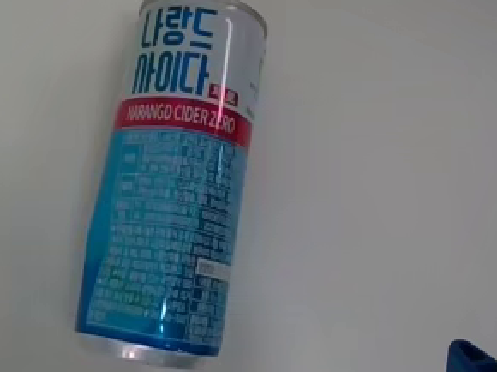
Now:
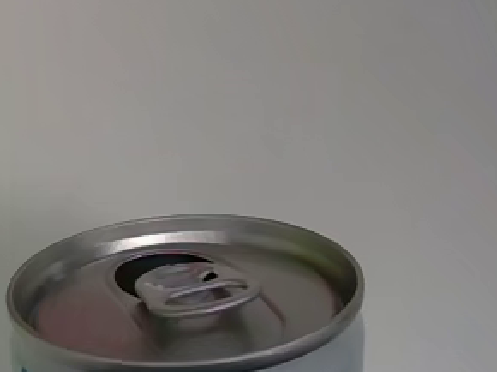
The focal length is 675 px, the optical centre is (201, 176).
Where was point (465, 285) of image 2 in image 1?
out of view
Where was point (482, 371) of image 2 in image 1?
[377, 28]
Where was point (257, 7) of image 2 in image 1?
out of view
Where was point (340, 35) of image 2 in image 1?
out of view
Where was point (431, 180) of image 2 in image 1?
out of view
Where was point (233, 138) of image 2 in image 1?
out of view
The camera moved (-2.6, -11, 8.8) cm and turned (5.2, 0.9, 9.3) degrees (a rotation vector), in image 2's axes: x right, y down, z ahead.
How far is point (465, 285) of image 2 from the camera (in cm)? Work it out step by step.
Same point in image 1: out of view, so can't triangulate
Estimated depth ≈ 22.0 cm
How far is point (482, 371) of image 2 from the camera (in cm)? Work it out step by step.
Same point in image 1: (377, 28)
Lens distortion: small
With the camera's turn undone = (377, 28) rotated by (-5.2, -0.9, -9.3) degrees = (342, 66)
Disparity in y = 66 - 371 = -305 px
Pixels from centre = 66 - 176 = -110 px
Depth = (focal length · move down - pixels from centre · move ahead) / disparity = (675 · (-11) - (-110) · 8.8) / (-305) = (-7425 - (-968)) / (-305) = -6457 / (-305) = 21.2 cm
